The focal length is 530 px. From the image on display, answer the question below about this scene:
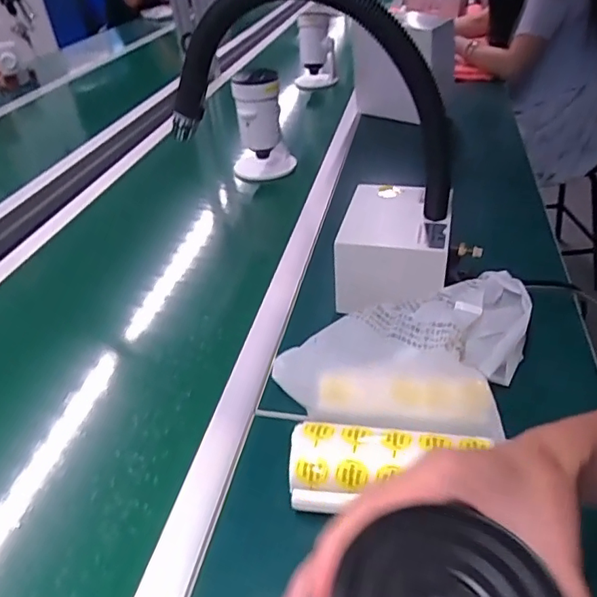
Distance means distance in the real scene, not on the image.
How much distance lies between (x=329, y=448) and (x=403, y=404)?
0.099 meters

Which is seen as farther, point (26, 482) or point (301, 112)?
point (301, 112)

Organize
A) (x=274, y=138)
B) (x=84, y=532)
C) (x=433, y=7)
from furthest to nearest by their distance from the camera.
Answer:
(x=433, y=7) > (x=274, y=138) > (x=84, y=532)

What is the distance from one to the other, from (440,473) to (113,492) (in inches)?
13.90

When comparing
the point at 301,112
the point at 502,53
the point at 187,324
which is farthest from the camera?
the point at 301,112

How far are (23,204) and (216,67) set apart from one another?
897mm

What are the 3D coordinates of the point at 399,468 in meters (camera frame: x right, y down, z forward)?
(0.080, 0.134, 0.421)

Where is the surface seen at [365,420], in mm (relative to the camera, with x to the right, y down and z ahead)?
(64, 118, 513)

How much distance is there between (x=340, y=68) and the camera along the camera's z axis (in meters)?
1.444

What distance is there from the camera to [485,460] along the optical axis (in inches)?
9.93

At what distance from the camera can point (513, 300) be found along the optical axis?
606 mm

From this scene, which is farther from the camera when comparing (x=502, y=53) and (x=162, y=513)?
(x=502, y=53)

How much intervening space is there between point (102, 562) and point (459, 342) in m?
0.380

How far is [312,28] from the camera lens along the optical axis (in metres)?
1.411

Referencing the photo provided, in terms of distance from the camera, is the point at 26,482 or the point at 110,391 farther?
the point at 110,391

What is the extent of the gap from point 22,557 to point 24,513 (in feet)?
0.151

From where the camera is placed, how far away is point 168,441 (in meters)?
0.530

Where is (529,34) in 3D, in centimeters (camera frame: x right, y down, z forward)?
(51.4, -58.6, 118.6)

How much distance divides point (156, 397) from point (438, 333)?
0.307 m

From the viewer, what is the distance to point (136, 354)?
0.627 meters

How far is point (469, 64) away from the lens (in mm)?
1339

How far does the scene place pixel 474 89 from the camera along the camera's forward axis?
4.316ft

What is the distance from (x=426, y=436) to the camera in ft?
1.447
